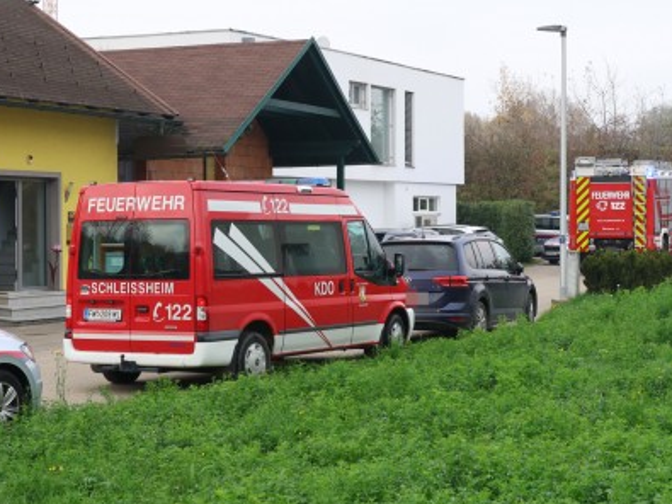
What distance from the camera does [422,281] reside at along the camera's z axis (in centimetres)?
1976

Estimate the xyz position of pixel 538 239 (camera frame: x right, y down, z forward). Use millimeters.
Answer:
(7737, -490, 50239)

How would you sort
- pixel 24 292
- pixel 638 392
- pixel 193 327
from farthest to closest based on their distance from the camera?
1. pixel 24 292
2. pixel 193 327
3. pixel 638 392

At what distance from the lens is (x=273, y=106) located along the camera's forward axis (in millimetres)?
26783

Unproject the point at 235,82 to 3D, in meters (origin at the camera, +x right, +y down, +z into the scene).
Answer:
(-2.07, -3.50, 26.89)

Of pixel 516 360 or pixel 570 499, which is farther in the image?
pixel 516 360

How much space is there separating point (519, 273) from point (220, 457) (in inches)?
525

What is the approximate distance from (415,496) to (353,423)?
3154mm

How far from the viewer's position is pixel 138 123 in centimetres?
2492

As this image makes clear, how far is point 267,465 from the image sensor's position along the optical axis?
8.89 m

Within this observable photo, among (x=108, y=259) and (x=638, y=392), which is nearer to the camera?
(x=638, y=392)

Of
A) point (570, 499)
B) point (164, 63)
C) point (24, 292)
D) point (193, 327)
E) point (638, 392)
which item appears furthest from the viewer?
point (164, 63)

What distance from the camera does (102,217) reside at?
1468 cm

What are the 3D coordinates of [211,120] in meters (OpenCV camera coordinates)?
(-2.46, -2.61, 25.74)

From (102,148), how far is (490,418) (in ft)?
51.2

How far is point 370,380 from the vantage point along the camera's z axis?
12.5m

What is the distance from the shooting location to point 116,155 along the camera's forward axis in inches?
979

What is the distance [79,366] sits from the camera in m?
17.8

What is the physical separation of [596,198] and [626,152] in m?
24.2

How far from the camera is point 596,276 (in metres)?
26.8

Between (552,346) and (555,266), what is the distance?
3317 cm

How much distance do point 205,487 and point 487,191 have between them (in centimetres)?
4923

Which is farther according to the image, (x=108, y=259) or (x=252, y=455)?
(x=108, y=259)
